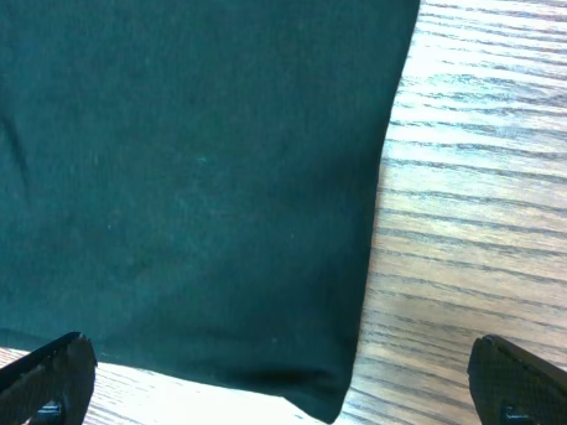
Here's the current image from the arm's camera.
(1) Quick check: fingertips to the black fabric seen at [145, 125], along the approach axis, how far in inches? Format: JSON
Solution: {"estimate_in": 4.6}
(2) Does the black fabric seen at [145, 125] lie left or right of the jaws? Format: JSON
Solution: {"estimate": "left"}
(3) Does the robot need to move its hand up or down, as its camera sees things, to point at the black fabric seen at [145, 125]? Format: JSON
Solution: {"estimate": "up"}
